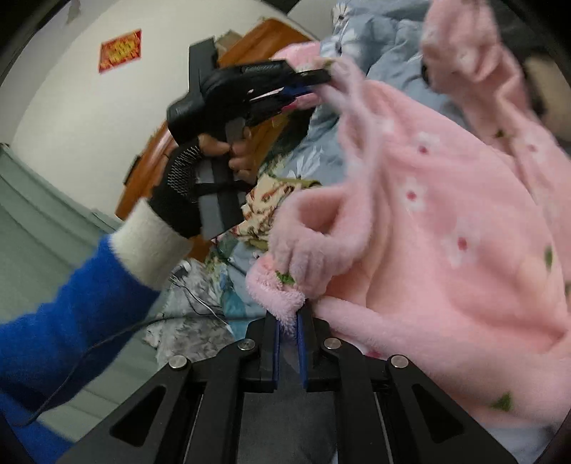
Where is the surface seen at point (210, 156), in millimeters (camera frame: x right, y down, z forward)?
(-71, -85, 192)

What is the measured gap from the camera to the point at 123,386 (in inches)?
24.19

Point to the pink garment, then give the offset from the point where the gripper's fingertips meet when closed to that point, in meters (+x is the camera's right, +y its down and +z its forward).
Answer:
[446,232], offset (0.134, -0.047, 0.015)

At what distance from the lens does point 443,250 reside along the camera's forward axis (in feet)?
0.47

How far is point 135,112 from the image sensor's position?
0.96 m

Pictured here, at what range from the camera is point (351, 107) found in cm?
16.9

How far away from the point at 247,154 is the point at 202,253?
105.8cm

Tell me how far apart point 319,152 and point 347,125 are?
44.8 centimetres

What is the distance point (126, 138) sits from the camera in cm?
100.4

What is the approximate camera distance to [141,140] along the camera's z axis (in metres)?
1.06

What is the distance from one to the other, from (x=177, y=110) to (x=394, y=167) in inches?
8.36

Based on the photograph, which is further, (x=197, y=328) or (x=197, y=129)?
(x=197, y=328)

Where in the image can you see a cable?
(107, 339)

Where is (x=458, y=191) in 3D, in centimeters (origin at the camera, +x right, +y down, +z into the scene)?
(15.3, -4.7, 14.2)

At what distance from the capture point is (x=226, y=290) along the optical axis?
75.0 cm

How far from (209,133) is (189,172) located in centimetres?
4.3

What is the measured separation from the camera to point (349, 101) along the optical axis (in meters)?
0.17

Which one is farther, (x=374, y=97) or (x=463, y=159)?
(x=374, y=97)
